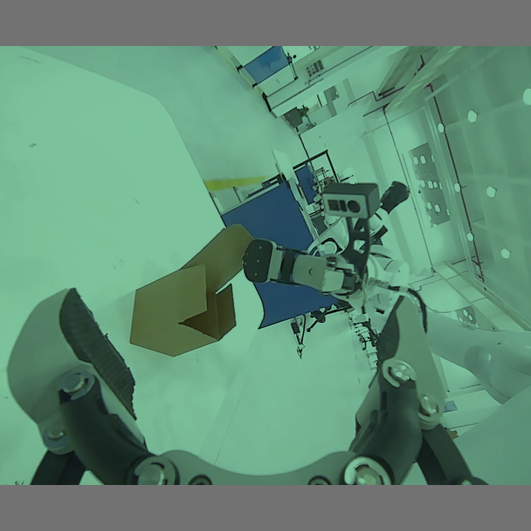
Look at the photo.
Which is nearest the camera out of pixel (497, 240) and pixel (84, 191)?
pixel (84, 191)

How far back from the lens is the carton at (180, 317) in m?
~0.34 m

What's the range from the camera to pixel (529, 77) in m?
~3.85 m

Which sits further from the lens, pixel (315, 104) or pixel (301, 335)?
pixel (315, 104)

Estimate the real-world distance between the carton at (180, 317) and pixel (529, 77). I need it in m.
~5.78 m

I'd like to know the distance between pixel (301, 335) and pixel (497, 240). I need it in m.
~5.08 m

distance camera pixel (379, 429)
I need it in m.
~0.07 m

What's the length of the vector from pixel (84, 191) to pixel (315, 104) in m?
~7.53 m

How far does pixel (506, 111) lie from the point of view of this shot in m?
~4.55 m

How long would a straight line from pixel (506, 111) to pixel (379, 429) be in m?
~6.40 m

